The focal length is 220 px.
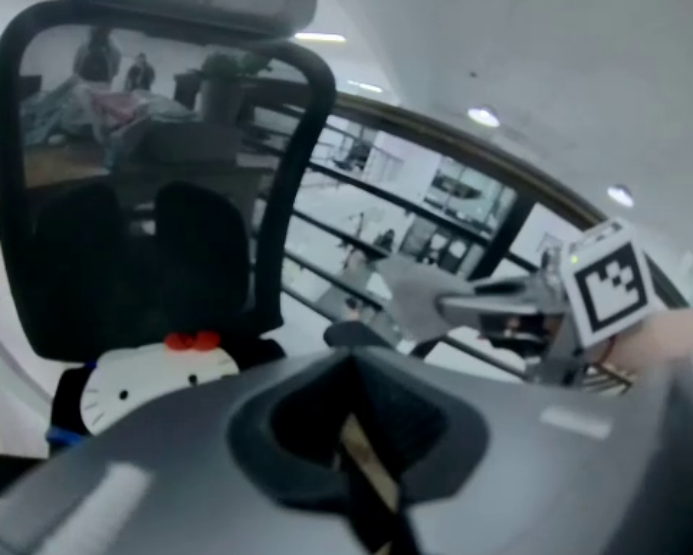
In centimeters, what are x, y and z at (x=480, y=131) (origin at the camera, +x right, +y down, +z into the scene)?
(307.0, -318.7, 366.9)

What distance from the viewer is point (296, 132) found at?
0.926ft

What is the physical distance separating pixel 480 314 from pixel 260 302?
13.48 inches

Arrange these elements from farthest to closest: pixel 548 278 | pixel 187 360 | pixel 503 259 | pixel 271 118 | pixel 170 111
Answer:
pixel 503 259, pixel 187 360, pixel 271 118, pixel 170 111, pixel 548 278

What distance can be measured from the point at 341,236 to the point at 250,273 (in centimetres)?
39.4

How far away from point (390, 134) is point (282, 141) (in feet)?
1.13

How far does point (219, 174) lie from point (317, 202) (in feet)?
8.05

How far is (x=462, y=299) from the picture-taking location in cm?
20.3

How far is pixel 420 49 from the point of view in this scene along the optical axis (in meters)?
2.04

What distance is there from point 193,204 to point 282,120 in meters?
0.18

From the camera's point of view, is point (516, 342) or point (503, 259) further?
point (503, 259)

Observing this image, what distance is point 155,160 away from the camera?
7.50 inches

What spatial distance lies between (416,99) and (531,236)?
396.4 cm

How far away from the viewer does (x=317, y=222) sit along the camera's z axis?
701 millimetres

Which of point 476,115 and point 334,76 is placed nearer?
point 334,76

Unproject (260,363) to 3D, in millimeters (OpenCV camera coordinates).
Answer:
(-173, 178, 420)

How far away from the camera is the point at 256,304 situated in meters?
0.38

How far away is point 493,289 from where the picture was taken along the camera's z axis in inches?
8.27

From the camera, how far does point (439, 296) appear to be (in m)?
0.23

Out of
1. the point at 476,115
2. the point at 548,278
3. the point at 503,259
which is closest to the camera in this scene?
the point at 548,278

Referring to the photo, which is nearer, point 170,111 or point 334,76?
point 170,111

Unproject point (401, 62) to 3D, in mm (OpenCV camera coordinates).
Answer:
(851, -3207, 2226)

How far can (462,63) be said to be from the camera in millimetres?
2257
